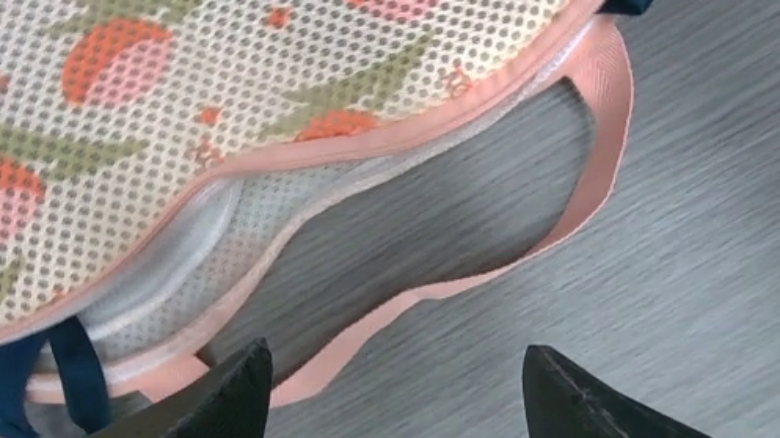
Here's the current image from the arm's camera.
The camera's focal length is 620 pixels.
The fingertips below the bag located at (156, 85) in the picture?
Yes.
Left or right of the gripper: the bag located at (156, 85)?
Left.
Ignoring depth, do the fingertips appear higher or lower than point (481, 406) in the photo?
Higher.
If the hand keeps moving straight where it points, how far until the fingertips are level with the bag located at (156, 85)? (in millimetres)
58 millimetres.
